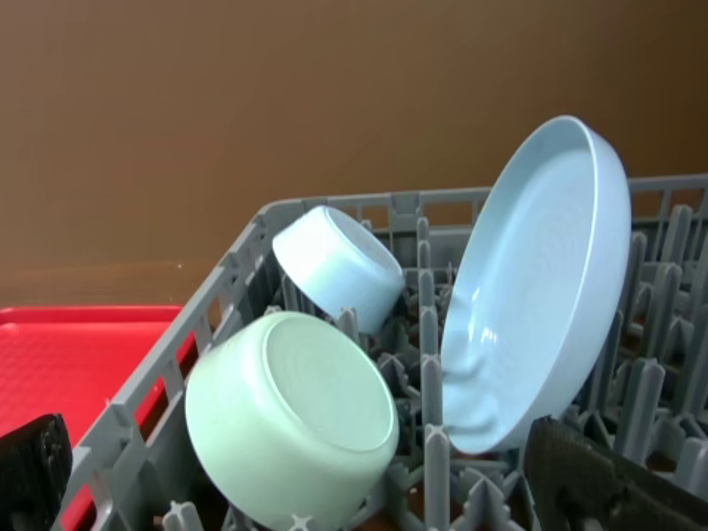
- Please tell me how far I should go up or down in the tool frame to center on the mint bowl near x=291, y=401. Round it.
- 3 in down.
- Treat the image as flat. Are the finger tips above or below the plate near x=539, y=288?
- Below.
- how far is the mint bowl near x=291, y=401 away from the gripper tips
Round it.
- 5 in.
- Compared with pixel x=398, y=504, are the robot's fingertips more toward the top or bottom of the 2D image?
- Top.
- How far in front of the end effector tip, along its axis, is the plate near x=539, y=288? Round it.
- 7 in.
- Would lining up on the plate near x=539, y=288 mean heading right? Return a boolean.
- True
